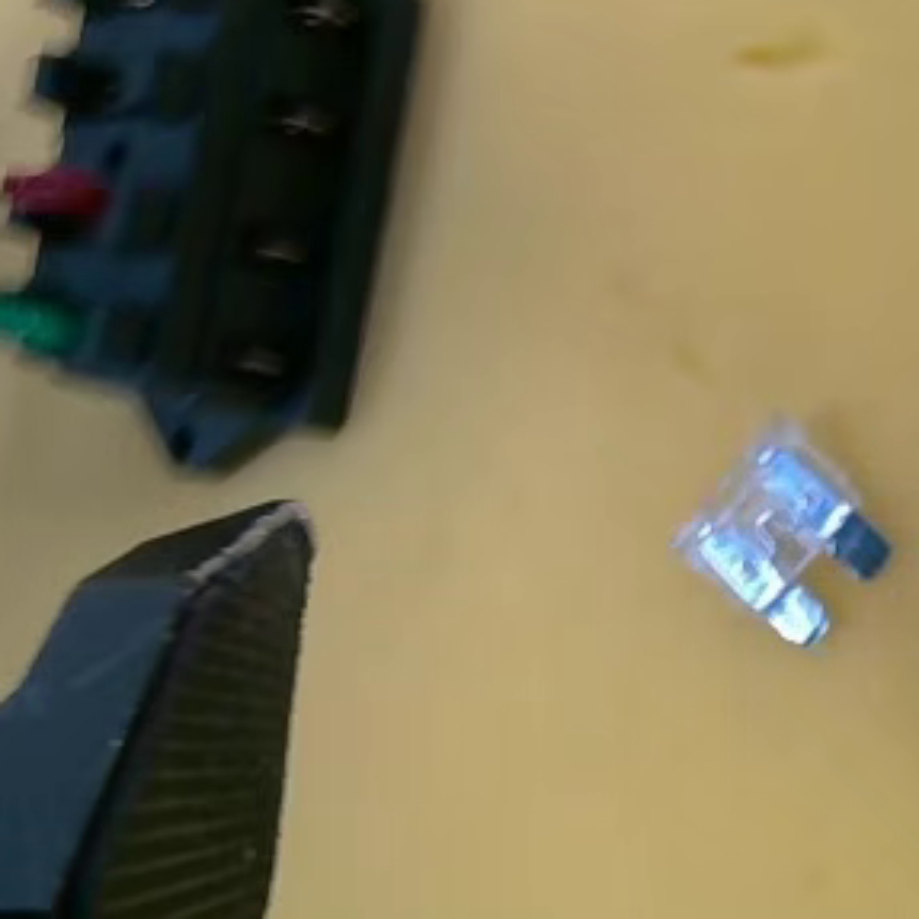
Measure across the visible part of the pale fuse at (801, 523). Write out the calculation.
Physical size ~ 1.7 cm
Edge pixels: (738, 599), (841, 477)
Size in pixels = sqrt((841 - 738)**2 + (599 - 477)**2) = 160 px
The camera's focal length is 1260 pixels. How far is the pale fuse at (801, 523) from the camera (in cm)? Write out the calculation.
Depth = focal length * physical size / size in pixels = 1260 * 1.7 / 160 = 13.4 cm
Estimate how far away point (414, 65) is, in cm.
18.0
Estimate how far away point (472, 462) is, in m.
0.16
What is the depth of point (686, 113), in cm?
14.9
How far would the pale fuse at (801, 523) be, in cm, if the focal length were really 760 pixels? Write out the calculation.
Depth = focal length * physical size / size in pixels = 760 * 1.7 / 160 = 8.1 cm
